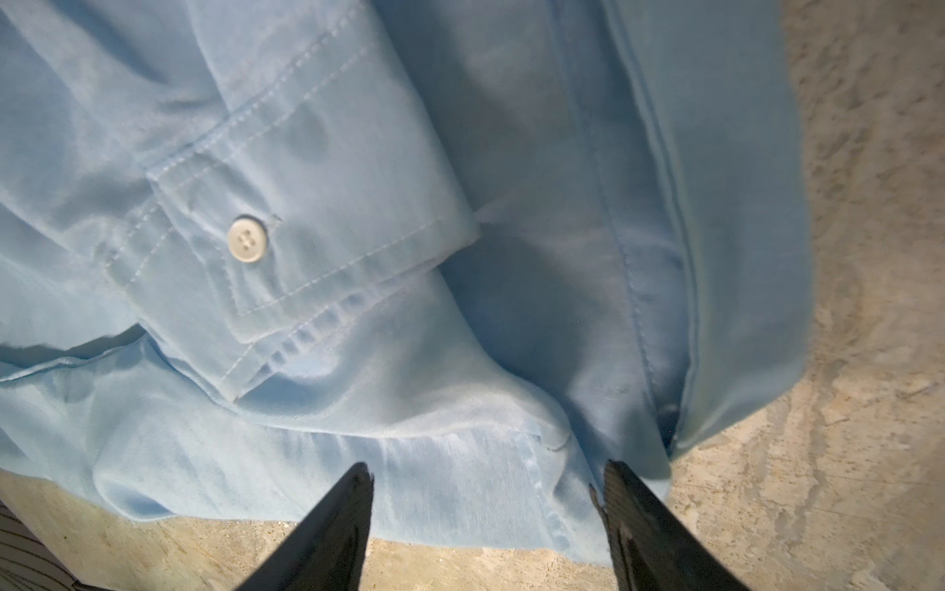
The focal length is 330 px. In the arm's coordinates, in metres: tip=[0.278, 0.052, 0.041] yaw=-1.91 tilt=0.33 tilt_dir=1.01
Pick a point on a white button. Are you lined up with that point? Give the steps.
White button: at (247, 235)
Where the gripper would land: (498, 430)
Offset right in the image ≈ -0.068 m
Offset up in the image ≈ 0.061 m
Image right, in the arm's axes = (cos(yaw), sin(yaw)) = (cos(-1.91), sin(-1.91)) = (-0.333, -0.943)
Image up, in the arm's axes = (-sin(yaw), cos(yaw)) = (0.943, -0.333)
Move = offset right × image right + offset up × image up = -0.068 × (-0.333, -0.943) + 0.061 × (0.943, -0.333) = (0.080, 0.044) m
Target = tip + move = (0.278, 0.052) + (0.080, 0.044) = (0.358, 0.096) m
Distance to move = √(0.080² + 0.044²) = 0.091 m
Lined up (within 0.02 m)? 0.091 ≥ 0.02, so no
